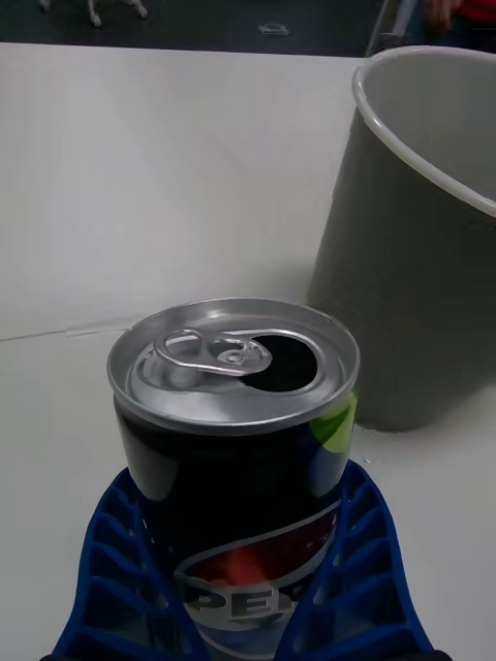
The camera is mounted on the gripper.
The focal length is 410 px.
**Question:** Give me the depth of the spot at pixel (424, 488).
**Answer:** 32.3 cm

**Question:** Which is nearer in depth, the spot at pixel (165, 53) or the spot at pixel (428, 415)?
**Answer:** the spot at pixel (428, 415)

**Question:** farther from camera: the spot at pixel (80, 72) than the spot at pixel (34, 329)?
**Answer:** yes

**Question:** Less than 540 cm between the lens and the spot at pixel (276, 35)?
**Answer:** yes

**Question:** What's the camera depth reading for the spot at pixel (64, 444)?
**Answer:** 30.2 cm

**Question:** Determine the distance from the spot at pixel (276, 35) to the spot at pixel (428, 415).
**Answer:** 291.2 cm

